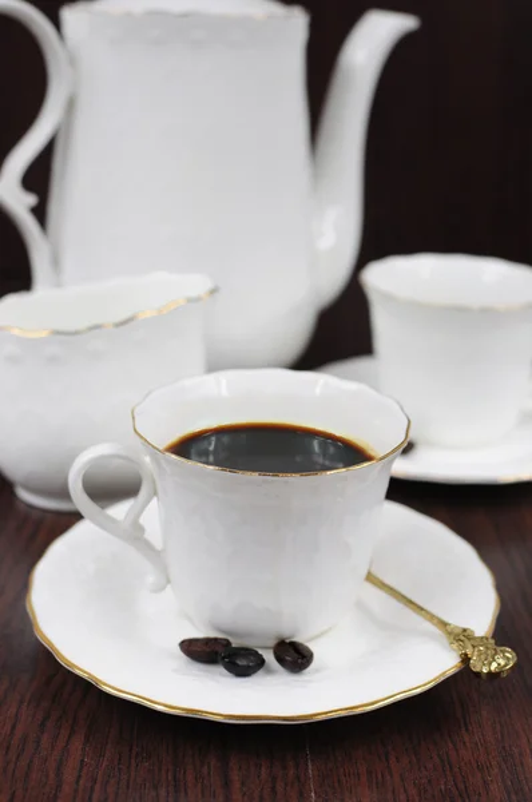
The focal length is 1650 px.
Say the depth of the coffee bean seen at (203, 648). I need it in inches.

Somewhere near 19.2 in.

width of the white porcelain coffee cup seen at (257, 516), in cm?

About 8.2 cm, judging by the image.

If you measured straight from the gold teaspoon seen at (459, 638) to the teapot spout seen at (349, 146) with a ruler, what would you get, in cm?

28.9 cm or so.

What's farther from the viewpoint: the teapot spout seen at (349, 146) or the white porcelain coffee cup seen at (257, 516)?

The more distant is the teapot spout.

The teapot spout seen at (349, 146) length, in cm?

That's around 13.0 cm.

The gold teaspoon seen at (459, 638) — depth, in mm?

Roughly 481 mm from the viewpoint.

